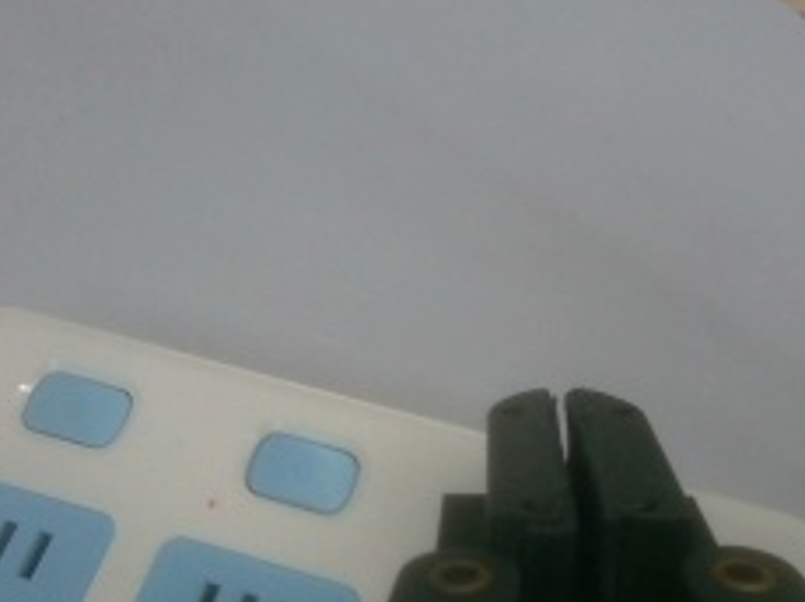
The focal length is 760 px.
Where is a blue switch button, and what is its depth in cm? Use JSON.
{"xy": [78, 411], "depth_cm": 13.2}
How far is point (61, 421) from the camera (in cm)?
13.1
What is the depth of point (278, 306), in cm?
17.4
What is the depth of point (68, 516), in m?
0.124
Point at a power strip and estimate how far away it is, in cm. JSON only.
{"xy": [124, 516], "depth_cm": 12.4}
